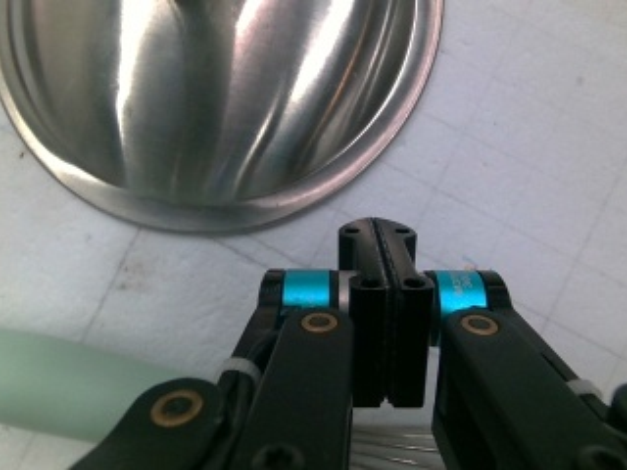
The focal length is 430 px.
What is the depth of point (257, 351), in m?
0.071
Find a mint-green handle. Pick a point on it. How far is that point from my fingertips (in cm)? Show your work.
Where the fingertips would meet: pixel (367, 263), depth ≈ 11.4 cm
Mint-green handle: pixel (42, 384), depth ≈ 13.5 cm
Forward = object depth - fingertip depth = 13.5 - 11.4 = 2.1 cm
Right of the fingertips ≈ -10.2 cm
Down from the fingertips ≈ 4.0 cm
Distance = √(forward² + right² + down²) = √(2.1² + (-10.2)² + 4.0²) = 11.2 cm
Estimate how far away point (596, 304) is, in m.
0.126
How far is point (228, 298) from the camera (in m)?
0.133
